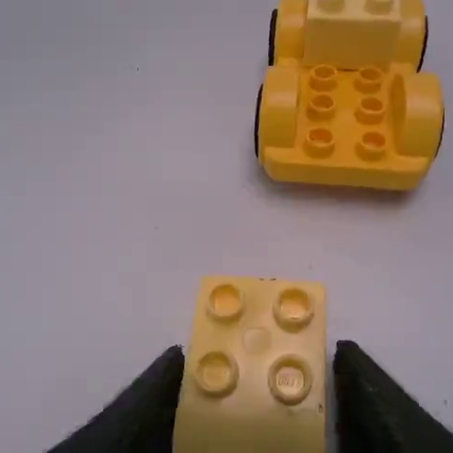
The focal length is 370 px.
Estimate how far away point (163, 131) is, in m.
0.151
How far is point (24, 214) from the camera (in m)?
0.130
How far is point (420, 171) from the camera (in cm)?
11.1
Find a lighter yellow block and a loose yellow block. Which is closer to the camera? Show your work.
Lighter yellow block: at (353, 35), depth ≈ 12.5 cm
Loose yellow block: at (259, 340), depth ≈ 8.1 cm
Comparison: 8.1 < 12.5
Closer: loose yellow block
